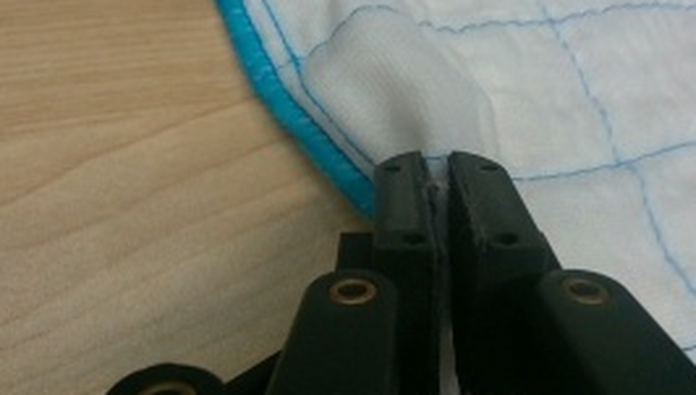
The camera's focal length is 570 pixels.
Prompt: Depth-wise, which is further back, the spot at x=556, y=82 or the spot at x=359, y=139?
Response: the spot at x=556, y=82

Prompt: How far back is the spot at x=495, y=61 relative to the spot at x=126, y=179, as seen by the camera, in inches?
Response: 1.1 inches

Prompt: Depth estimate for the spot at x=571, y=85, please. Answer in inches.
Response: 5.8 inches

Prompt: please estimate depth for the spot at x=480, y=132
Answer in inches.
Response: 4.6 inches

